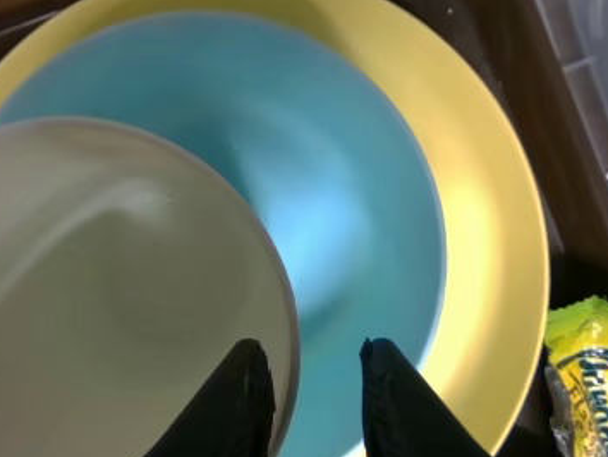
What's the planar correction from the current tool axis to the light blue bowl at 213,78 in m?
left 0.025, up 0.028
Lateral shift needed to align the end effector with the yellow plate at 485,351 in m?
right 0.056
Suppose you drive the end effector forward by 0.04 m. Would you still come up short of the yellow plate at 485,351? True or false?
True.
how far till the fingertips are even with the light blue bowl at 213,78
(in m) Digits only.
0.076
